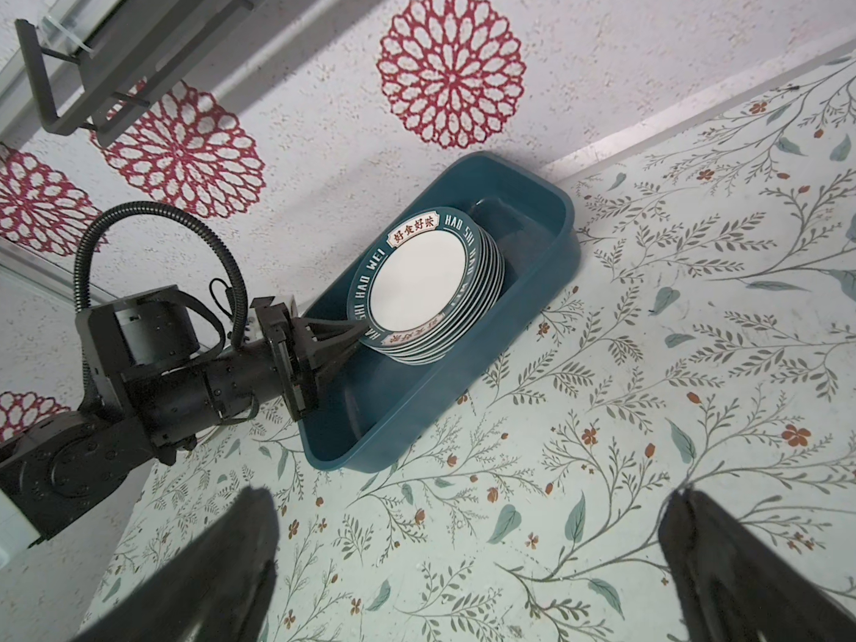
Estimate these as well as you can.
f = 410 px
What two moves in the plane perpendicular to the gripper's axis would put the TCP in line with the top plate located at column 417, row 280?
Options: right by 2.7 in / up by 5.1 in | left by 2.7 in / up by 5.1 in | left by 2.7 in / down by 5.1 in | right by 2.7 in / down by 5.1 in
left by 2.7 in / down by 5.1 in
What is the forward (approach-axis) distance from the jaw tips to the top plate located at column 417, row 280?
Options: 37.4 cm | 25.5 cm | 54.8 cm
37.4 cm
